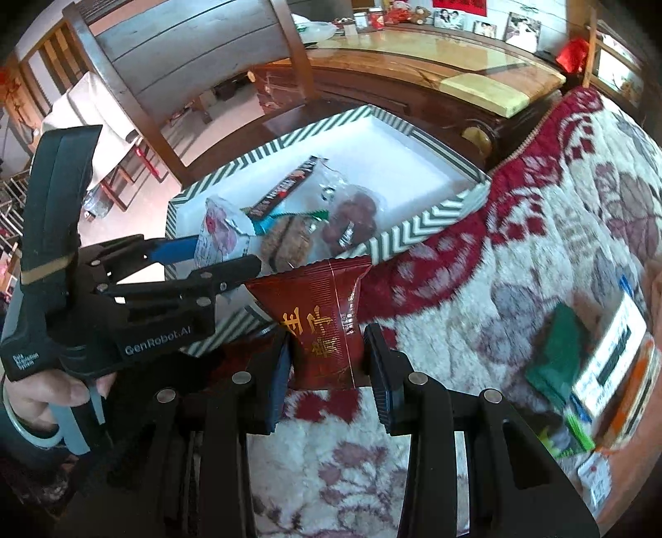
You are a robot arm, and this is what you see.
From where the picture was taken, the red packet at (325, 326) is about 100 mm away.
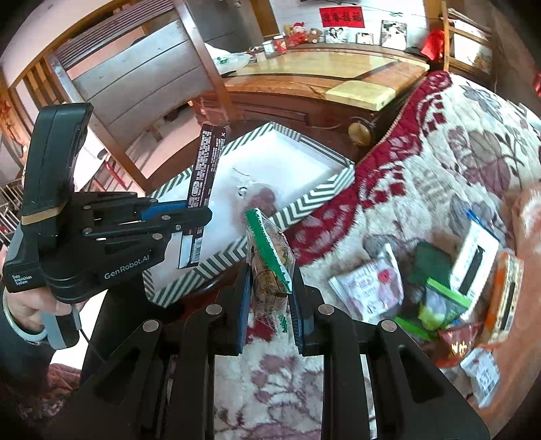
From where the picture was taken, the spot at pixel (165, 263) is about 279 mm away.
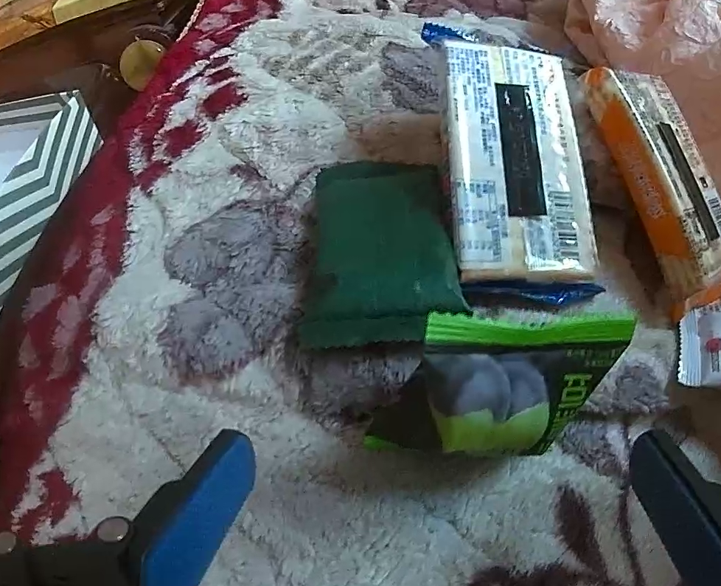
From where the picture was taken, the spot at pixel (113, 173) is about 219 mm away.
